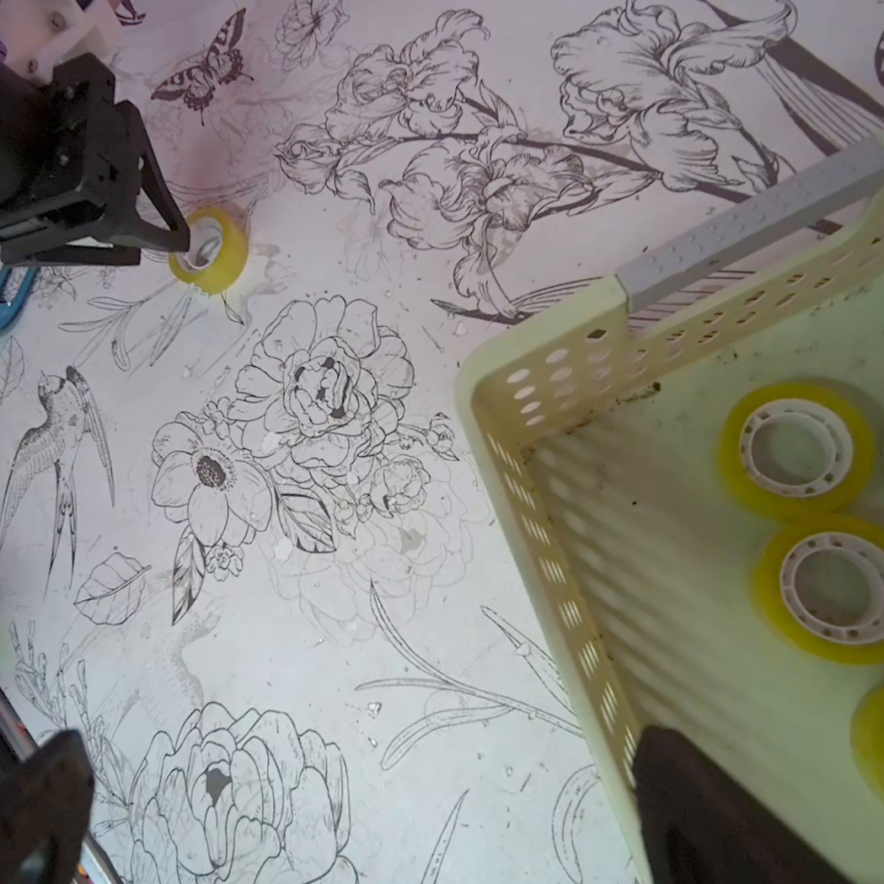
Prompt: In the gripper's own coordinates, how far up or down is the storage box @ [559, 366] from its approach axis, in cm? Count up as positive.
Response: 1.8

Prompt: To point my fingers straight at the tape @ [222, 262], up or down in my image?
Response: up

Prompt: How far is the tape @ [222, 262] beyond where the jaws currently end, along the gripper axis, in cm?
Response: 29.8

